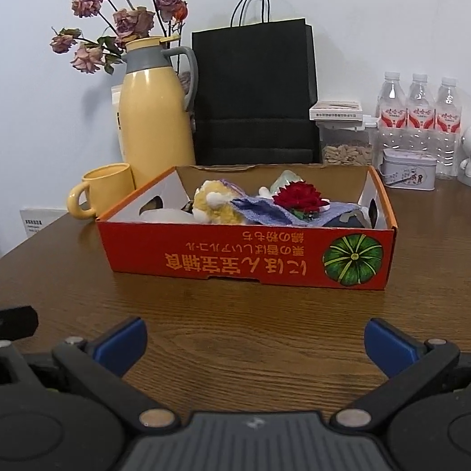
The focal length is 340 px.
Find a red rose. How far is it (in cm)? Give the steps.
Pixel: (299, 195)
Edge pixels: (277, 193), (324, 200)
Size in pixels = sqrt((324 - 277)**2 + (200 - 193)**2) = 48 px
Actual size ~ 5.2 cm
Depth = focal length * actual size / size in pixels = 340 * 5.2 / 48 = 36.8 cm
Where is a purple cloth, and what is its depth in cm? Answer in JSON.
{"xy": [259, 210], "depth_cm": 35.1}
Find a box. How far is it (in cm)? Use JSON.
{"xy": [292, 256], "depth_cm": 32.6}
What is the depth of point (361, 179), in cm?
49.7
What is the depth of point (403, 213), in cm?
49.4
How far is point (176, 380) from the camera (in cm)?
24.4
